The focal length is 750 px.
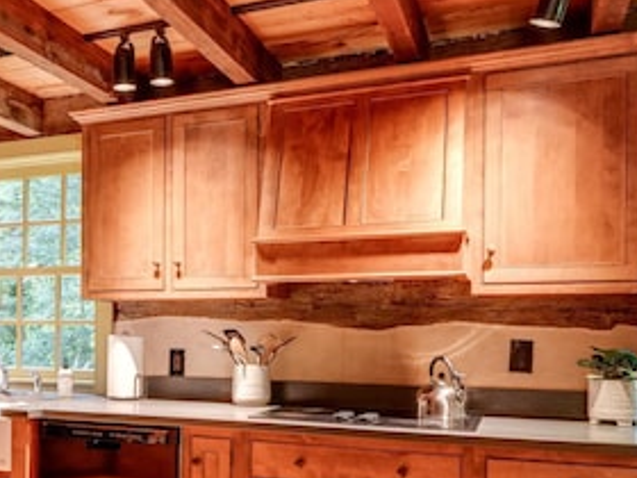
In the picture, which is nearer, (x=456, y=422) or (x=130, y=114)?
(x=456, y=422)

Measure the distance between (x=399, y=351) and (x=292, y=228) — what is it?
0.70m

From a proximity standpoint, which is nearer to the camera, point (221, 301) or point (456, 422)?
point (456, 422)

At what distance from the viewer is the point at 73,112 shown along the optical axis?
337 cm

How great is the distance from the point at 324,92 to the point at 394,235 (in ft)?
2.14

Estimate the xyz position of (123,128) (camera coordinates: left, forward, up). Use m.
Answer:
(0.87, 3.34, 0.49)

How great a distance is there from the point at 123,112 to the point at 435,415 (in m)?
1.83

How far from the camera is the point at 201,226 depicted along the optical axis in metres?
3.21

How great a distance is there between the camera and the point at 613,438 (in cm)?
252

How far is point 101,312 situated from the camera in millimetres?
3592

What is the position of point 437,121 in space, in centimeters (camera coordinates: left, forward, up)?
(-41, 300, 42)

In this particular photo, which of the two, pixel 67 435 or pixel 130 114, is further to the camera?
pixel 130 114

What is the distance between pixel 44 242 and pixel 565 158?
2507mm

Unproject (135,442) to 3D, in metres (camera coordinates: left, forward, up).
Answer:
(0.69, 2.74, -0.78)

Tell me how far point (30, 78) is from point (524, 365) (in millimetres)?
2530

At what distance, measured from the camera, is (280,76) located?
354 cm

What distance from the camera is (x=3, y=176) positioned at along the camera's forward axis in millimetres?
3984

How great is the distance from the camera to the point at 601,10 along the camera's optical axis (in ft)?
9.05

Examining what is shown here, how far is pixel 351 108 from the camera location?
308 cm

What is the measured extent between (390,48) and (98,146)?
1.30m

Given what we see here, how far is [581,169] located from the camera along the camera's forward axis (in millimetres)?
2869
